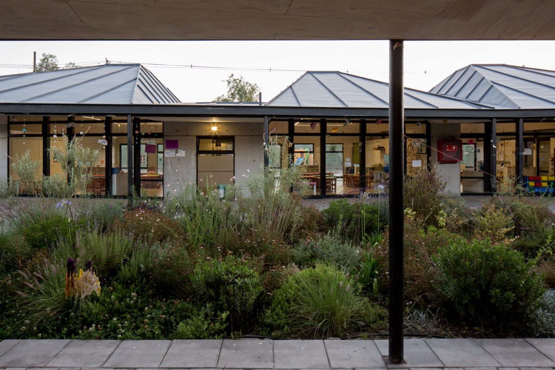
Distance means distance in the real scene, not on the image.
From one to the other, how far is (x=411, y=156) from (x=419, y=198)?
10.2m

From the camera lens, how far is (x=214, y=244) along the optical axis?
5488 millimetres

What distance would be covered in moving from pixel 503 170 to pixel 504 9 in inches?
714

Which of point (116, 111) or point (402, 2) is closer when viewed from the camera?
point (402, 2)

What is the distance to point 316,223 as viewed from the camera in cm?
768

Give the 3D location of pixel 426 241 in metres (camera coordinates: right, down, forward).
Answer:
(1.82, 0.69, 5.46)

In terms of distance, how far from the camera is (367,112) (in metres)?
13.8

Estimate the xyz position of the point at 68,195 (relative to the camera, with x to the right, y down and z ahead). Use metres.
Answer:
(-3.15, 0.16, 6.69)

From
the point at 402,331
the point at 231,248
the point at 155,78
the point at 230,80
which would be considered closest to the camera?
the point at 402,331

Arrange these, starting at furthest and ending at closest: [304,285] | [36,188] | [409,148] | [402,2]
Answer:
[409,148] → [36,188] → [304,285] → [402,2]

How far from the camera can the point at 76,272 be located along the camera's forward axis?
13.9ft

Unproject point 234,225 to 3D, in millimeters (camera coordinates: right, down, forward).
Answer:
(-618, 590, 6438)

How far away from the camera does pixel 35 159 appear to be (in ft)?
54.5

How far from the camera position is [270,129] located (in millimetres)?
16484

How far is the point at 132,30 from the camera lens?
11.5ft

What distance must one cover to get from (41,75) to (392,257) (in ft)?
62.0

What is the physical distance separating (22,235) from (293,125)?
1177 centimetres

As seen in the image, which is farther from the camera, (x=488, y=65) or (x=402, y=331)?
(x=488, y=65)

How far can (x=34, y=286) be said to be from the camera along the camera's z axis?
443 centimetres

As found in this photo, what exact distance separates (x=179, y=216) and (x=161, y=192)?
988 centimetres

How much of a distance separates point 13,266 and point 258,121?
459 inches

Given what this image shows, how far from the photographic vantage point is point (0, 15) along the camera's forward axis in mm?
3129

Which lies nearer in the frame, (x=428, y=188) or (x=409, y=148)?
(x=428, y=188)
